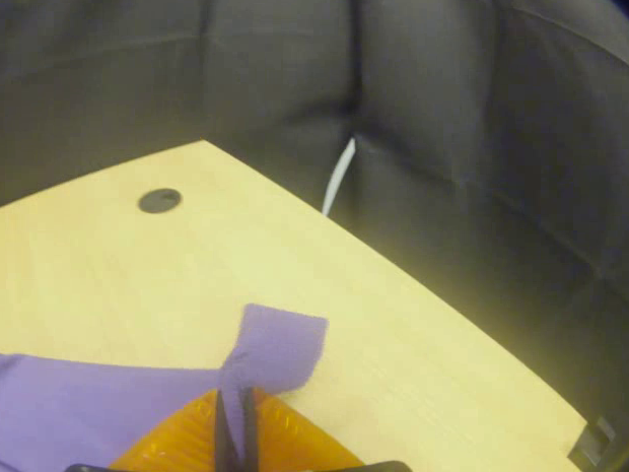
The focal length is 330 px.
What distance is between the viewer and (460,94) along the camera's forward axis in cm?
40.8

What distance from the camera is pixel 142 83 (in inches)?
15.10

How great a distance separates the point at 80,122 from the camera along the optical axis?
0.351 meters

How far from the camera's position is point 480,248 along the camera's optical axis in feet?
1.620

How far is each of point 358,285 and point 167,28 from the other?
1.544ft

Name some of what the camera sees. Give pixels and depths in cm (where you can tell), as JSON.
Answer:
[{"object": "table", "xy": [151, 269], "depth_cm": 29.9}, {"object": "cuff", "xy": [278, 350]}]

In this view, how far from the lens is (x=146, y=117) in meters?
0.421

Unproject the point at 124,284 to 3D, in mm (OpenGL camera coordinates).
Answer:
(-185, -55, -276)

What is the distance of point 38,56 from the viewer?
0.241 metres

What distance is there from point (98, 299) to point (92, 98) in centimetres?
33.2

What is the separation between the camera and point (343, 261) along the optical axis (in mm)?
331

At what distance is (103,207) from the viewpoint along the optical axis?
0.356m

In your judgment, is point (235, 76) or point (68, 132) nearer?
point (68, 132)

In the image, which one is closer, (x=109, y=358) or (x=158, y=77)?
(x=109, y=358)

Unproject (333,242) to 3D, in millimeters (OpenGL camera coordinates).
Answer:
(21, -7, -354)

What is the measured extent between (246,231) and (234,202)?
6.1 centimetres

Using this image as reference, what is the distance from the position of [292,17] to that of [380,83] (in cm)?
19.1

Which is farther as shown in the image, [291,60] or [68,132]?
[291,60]
